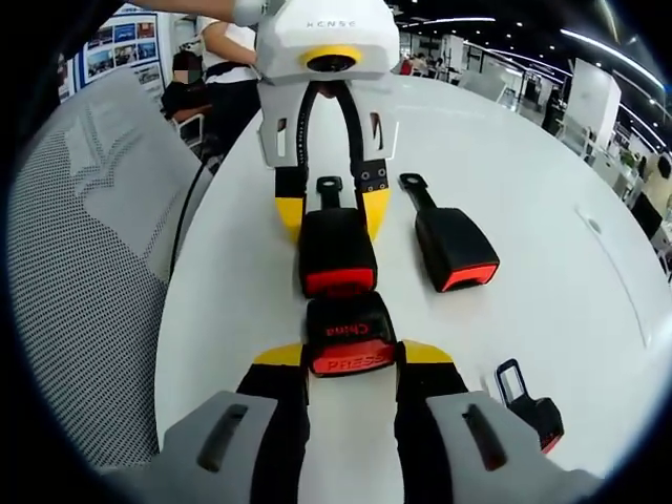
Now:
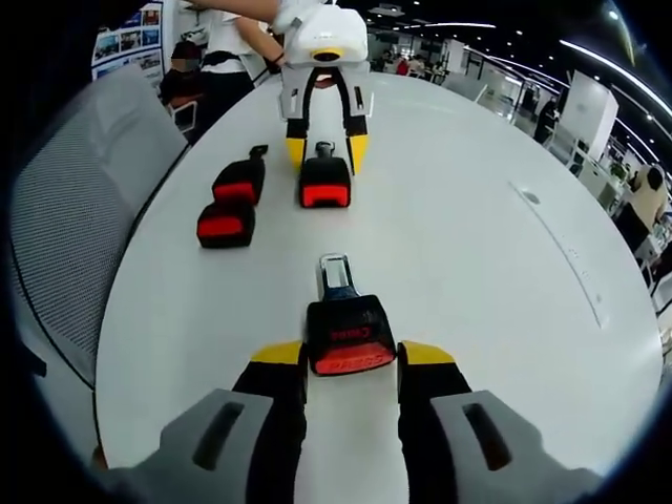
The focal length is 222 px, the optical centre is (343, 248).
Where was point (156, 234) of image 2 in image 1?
[201, 338]
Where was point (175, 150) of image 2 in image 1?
[193, 181]
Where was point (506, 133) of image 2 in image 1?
[542, 140]
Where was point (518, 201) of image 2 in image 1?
[586, 233]
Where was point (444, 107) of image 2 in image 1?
[482, 114]
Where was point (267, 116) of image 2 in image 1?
hidden
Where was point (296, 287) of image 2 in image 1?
hidden
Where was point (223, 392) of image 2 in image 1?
on the gripper
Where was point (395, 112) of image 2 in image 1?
[449, 125]
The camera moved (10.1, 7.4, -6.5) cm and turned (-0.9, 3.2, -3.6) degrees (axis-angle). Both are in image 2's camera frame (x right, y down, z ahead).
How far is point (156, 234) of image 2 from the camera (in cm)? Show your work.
In image 1: (201, 338)
Lens distortion: too large to triangulate
Estimated depth ≈ 19.0 cm
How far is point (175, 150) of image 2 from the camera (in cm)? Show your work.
In image 1: (193, 181)
Lens distortion: too large to triangulate
Estimated depth ≈ 29.9 cm
